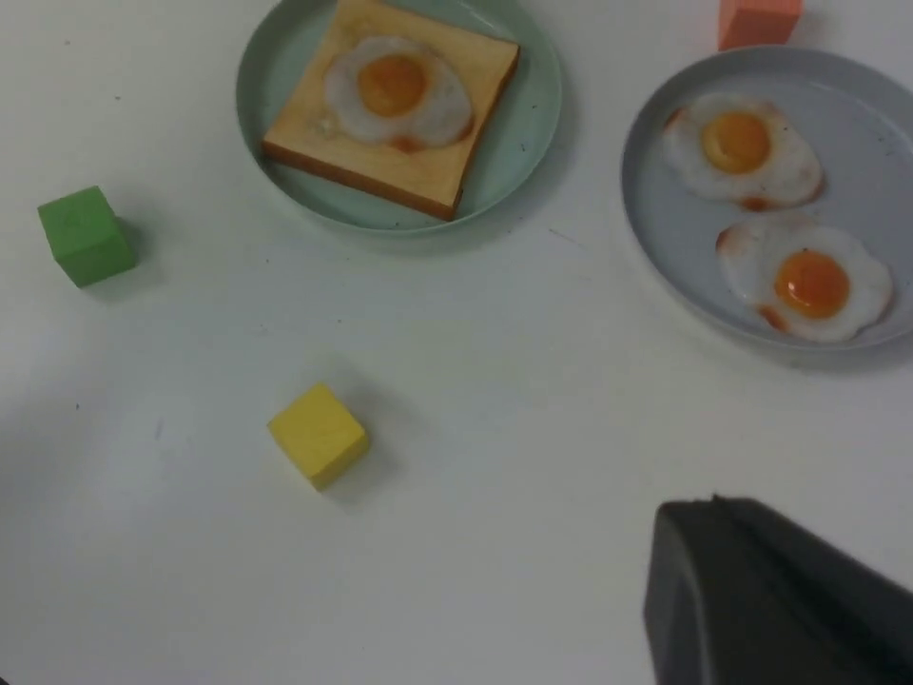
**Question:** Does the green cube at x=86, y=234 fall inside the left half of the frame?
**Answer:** Yes.

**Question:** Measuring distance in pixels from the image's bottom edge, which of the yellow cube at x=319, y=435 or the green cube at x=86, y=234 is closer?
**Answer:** The yellow cube.

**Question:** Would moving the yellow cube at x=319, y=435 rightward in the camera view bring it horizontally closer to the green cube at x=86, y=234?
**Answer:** No.

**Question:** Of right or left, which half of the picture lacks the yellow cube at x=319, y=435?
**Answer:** Right.

